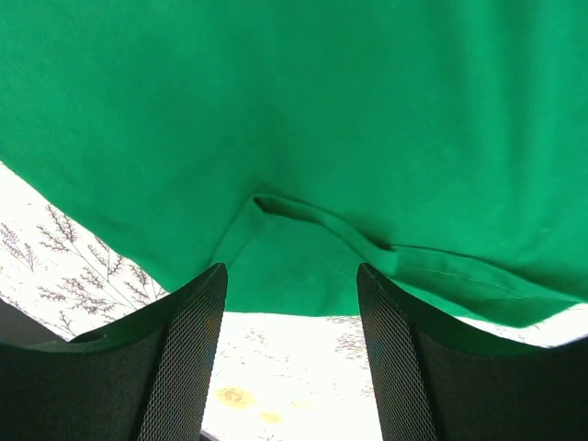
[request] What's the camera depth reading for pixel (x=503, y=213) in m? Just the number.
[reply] 0.170
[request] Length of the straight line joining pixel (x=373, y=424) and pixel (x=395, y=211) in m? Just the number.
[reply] 0.222
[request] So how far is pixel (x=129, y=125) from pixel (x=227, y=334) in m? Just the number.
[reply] 0.149
